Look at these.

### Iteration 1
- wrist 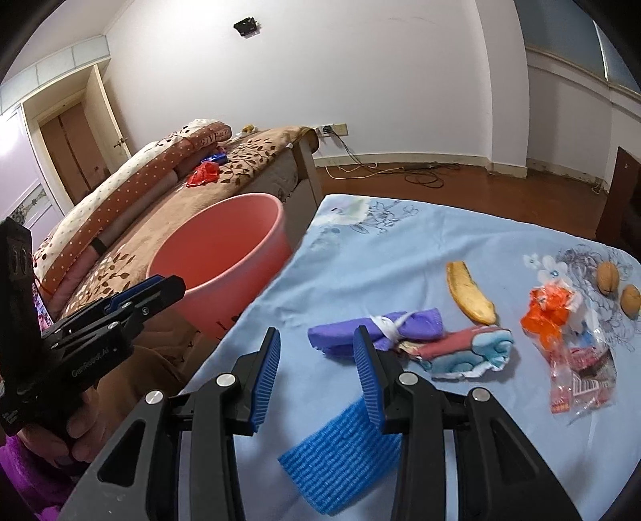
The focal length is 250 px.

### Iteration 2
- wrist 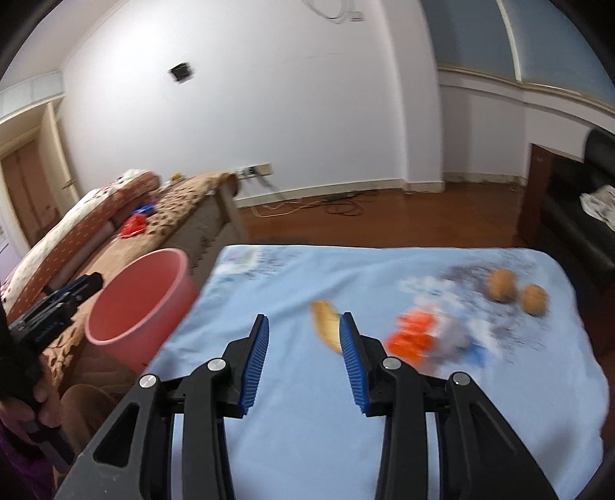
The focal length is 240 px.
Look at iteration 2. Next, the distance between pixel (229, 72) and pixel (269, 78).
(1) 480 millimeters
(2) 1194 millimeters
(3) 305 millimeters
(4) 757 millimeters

3

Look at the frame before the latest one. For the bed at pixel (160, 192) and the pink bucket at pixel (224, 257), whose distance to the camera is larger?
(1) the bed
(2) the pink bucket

1

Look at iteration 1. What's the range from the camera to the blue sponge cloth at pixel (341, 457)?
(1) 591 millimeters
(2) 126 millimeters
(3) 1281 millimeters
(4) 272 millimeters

2

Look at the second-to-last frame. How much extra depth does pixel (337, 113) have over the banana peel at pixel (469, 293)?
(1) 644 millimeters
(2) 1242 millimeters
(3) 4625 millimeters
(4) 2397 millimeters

2

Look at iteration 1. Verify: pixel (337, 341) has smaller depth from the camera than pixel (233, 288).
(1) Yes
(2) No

1

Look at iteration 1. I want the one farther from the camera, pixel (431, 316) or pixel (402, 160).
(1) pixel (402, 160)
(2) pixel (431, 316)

1

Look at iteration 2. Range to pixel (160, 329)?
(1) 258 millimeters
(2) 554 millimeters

1

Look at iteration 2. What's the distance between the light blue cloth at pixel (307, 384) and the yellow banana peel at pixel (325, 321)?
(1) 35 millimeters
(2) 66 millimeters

2

